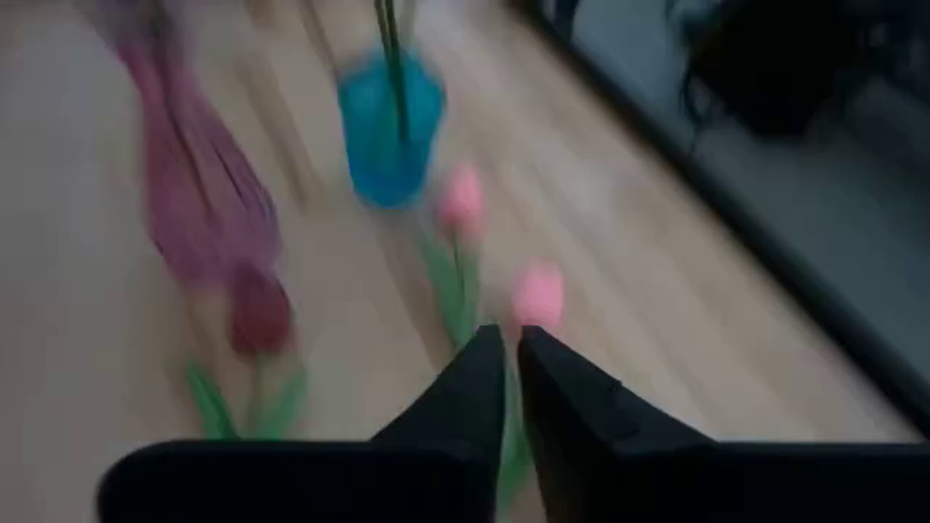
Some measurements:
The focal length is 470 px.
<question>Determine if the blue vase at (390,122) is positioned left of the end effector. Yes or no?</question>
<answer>yes</answer>
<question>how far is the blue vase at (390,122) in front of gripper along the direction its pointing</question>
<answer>194 millimeters</answer>
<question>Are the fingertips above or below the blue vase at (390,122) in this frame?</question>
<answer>below</answer>
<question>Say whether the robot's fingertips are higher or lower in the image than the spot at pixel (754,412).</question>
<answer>higher</answer>
